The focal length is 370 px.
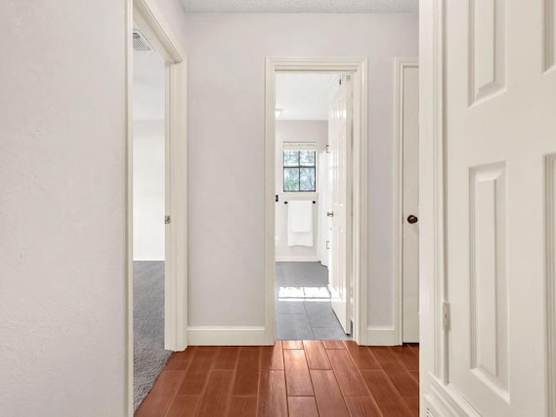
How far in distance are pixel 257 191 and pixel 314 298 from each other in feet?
5.73

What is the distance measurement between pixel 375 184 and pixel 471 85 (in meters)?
1.89

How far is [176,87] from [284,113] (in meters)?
3.57

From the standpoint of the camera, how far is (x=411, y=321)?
2714 mm

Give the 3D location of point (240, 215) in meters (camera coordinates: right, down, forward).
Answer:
(-0.27, 0.05, 2.68)

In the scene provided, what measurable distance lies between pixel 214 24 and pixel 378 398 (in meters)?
2.61

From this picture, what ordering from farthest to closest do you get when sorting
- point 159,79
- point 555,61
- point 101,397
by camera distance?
1. point 159,79
2. point 101,397
3. point 555,61

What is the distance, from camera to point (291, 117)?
621 cm

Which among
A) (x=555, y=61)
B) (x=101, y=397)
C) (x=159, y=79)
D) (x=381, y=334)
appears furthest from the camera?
(x=159, y=79)

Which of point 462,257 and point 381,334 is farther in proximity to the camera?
point 381,334

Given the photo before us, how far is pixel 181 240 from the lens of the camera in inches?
99.9

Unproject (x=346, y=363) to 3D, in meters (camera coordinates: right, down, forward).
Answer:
(0.43, 0.99, 2.37)

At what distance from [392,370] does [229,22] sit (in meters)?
2.58

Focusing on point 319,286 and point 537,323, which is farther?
point 319,286

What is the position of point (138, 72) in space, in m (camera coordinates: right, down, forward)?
(-1.59, -1.55, 4.18)

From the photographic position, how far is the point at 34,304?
92cm

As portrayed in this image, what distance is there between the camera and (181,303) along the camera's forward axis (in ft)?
8.35

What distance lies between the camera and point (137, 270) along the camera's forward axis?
5.53m

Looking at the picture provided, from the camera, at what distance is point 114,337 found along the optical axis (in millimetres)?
1403

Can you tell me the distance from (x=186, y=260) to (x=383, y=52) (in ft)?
6.75

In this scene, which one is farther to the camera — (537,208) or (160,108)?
(160,108)

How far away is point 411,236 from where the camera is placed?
2.71 m

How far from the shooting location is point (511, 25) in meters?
0.70
